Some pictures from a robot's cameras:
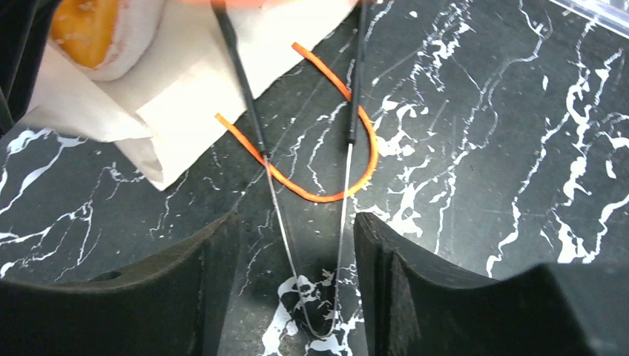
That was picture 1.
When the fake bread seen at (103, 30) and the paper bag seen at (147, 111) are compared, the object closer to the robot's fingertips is the paper bag.
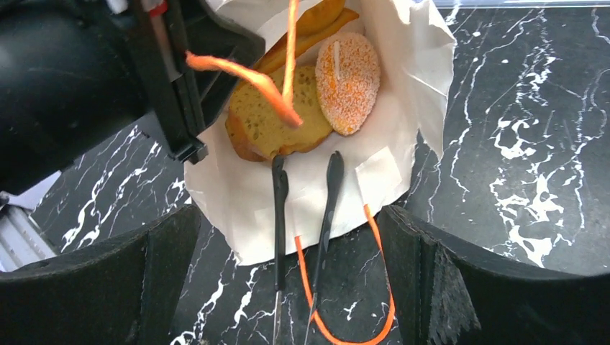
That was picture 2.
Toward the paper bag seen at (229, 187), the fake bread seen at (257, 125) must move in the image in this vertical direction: down.
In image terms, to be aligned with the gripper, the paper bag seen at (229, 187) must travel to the right.
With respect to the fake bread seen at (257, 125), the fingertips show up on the right side of the frame.
